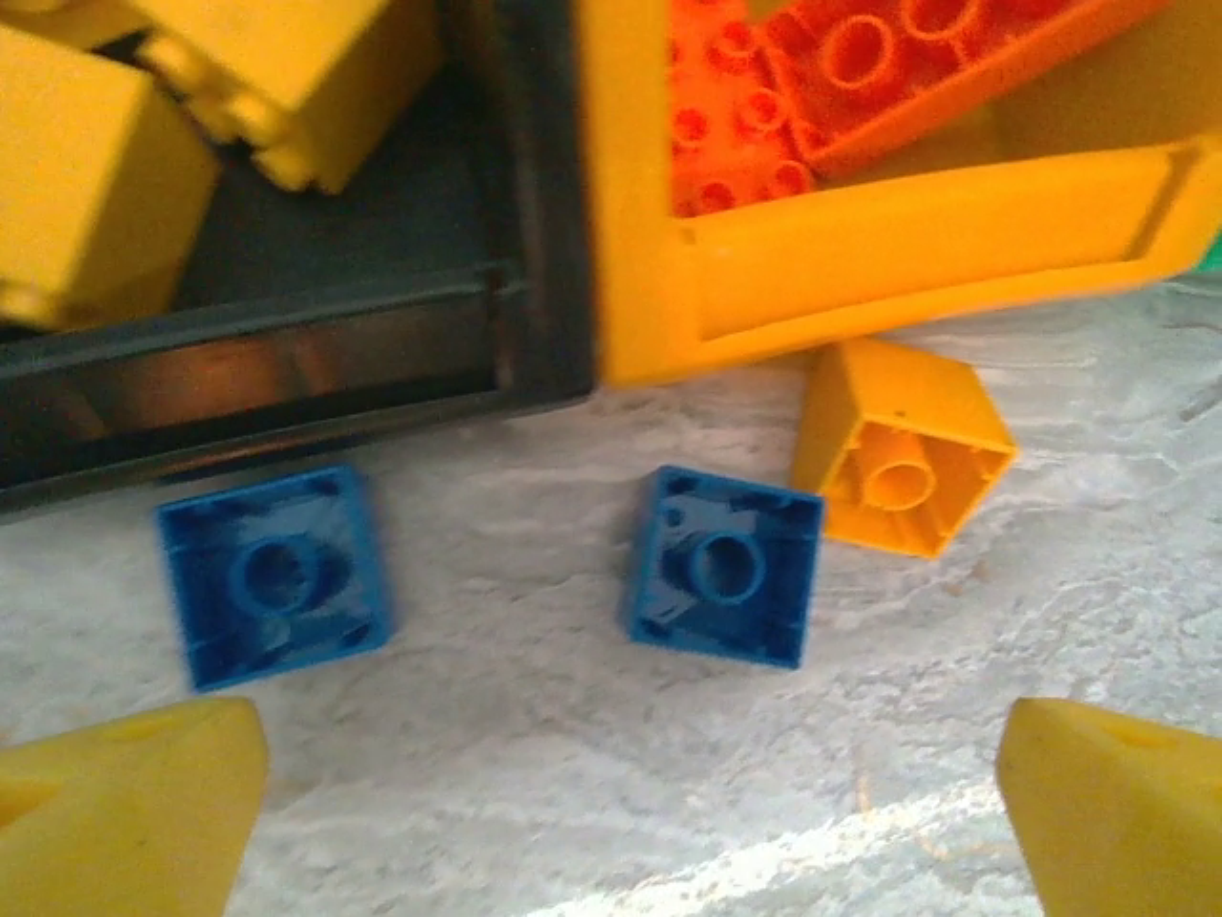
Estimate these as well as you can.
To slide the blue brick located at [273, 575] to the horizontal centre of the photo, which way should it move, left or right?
right

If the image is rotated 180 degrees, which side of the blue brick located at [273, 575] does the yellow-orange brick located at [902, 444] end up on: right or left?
left

